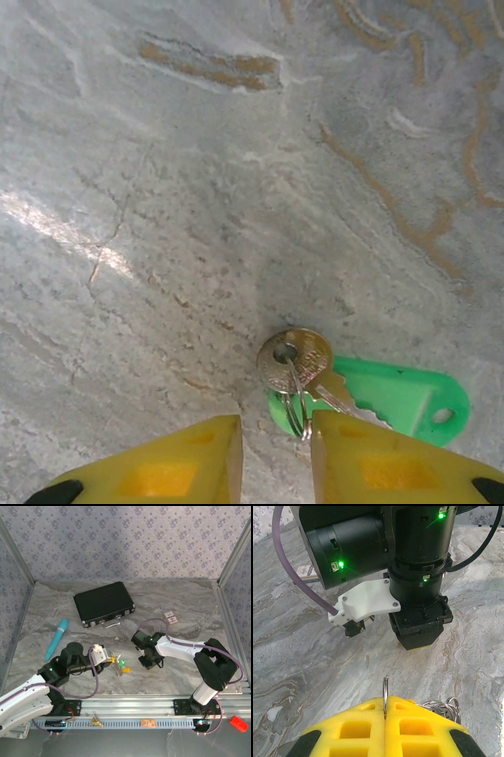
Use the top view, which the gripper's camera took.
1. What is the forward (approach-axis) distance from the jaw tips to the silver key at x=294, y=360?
about 0.9 centimeters
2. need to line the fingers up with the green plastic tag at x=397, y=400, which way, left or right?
right
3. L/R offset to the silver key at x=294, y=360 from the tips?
right: 0.4 centimeters
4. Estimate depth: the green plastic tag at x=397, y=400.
about 10.1 centimeters
